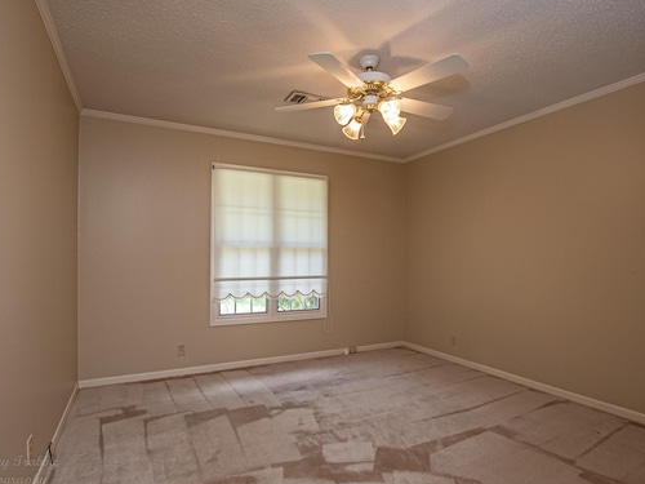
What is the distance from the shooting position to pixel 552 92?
3213 mm

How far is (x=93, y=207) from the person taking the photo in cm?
357

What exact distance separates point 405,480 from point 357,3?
2.72 m

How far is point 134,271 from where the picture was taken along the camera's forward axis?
372 centimetres

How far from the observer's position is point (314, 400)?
321 centimetres

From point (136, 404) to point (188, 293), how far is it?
1222mm

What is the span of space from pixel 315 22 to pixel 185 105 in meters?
1.74

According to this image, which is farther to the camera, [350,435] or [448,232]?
[448,232]

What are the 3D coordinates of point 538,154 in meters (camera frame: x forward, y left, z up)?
(3.64, -2.11, 0.85)

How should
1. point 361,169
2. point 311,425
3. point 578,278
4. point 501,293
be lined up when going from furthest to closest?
point 361,169, point 501,293, point 578,278, point 311,425

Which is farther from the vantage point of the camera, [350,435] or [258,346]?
[258,346]

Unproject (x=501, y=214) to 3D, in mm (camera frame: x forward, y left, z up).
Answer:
(3999, -1937, 288)

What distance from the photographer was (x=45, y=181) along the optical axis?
7.42ft

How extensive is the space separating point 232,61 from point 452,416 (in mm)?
3220

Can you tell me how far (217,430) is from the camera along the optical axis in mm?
2642

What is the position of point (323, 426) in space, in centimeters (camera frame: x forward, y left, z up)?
(271, 0, -140)

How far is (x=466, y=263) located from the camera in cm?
439

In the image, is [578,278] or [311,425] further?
[578,278]

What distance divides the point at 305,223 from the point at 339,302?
1145mm

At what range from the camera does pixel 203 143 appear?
161 inches

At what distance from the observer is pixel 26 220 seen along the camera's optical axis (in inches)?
73.4

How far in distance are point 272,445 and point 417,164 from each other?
407 centimetres

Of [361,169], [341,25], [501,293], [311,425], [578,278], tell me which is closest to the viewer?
[341,25]
